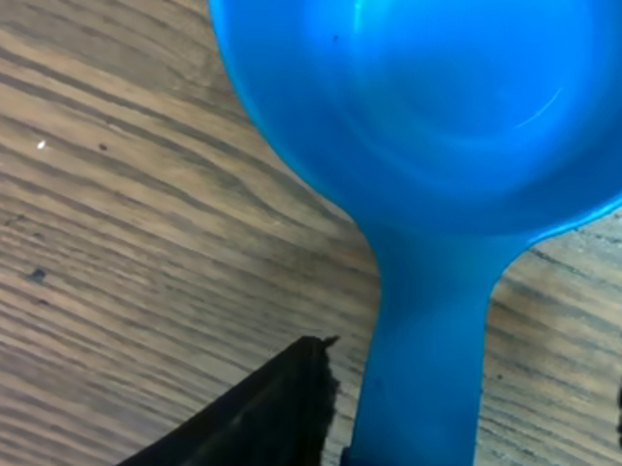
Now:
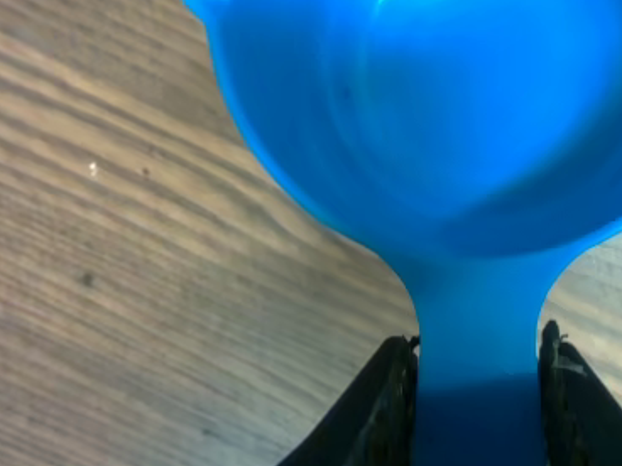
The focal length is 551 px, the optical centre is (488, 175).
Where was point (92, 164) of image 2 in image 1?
[40, 143]
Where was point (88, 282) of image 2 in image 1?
[39, 279]
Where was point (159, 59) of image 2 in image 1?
[113, 18]
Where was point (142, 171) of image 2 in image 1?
[98, 147]
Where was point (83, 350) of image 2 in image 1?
[36, 359]
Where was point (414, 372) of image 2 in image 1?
on the gripper
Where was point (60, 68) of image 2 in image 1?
out of view
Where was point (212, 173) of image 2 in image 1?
[178, 144]
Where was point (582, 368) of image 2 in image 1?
on the gripper
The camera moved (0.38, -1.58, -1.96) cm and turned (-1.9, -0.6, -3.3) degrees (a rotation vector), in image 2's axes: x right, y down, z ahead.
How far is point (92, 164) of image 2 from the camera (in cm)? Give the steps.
Match in image 1: (40, 143)
Lens distortion: too large to triangulate
Estimated depth ≈ 15.4 cm
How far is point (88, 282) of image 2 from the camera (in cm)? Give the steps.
Match in image 1: (39, 279)
Lens distortion: too large to triangulate
Estimated depth ≈ 15.5 cm
